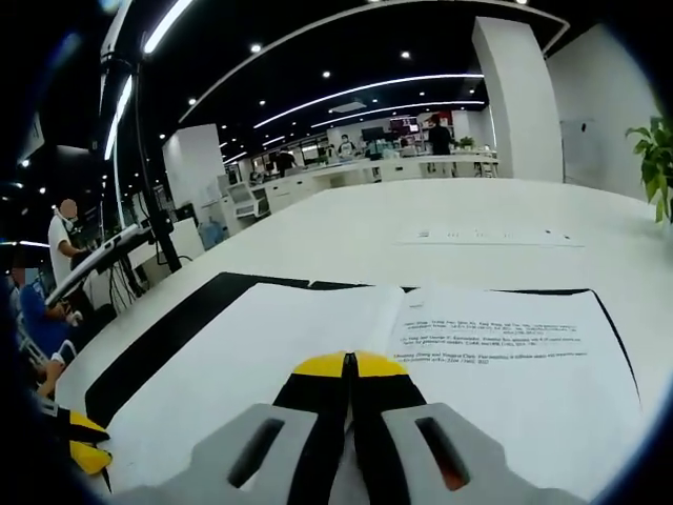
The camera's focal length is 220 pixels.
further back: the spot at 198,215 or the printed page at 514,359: The spot at 198,215
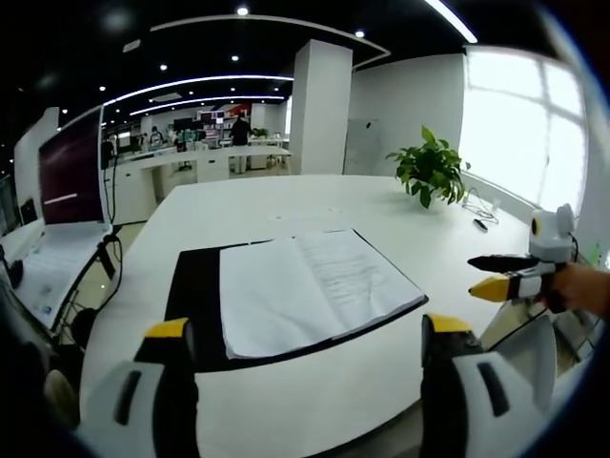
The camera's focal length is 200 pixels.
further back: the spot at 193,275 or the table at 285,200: The table at 285,200
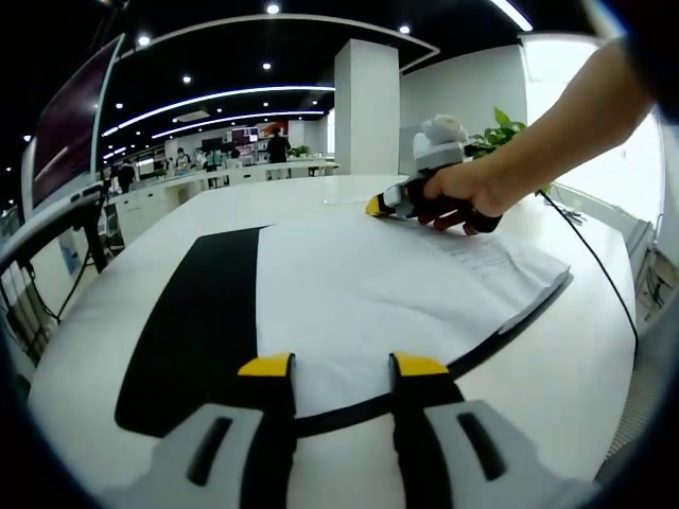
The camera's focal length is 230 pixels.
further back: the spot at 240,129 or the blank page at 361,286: The spot at 240,129
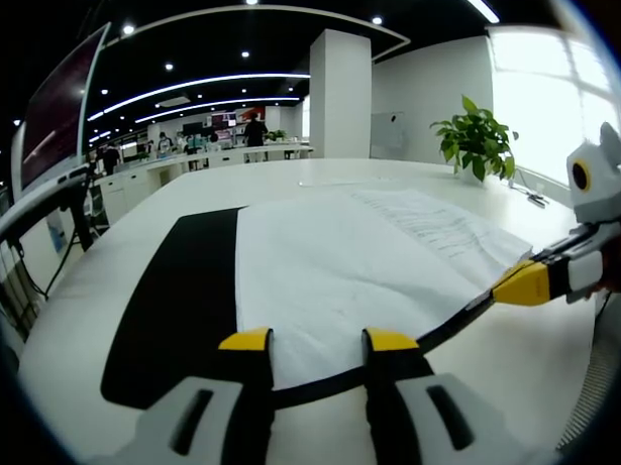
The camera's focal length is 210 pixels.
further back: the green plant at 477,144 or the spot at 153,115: The spot at 153,115
